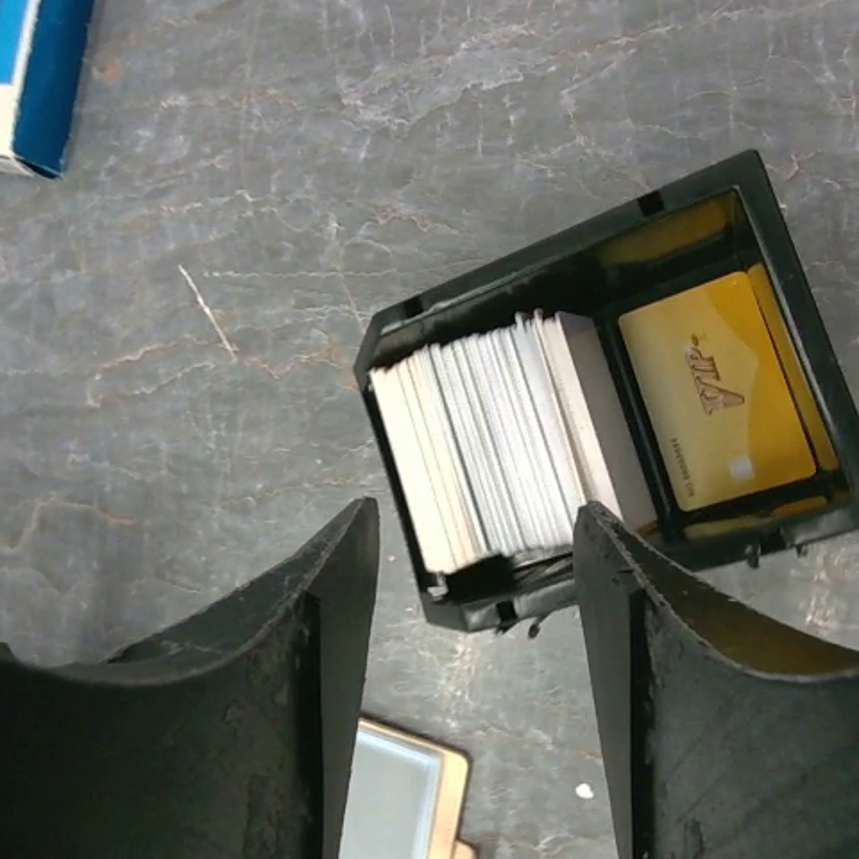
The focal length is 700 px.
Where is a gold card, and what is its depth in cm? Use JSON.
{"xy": [698, 344], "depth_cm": 28.6}
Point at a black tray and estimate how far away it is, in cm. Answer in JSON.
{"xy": [564, 272], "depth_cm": 24.8}
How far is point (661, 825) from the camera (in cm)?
8.0
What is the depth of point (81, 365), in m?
0.421
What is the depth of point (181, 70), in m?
0.396
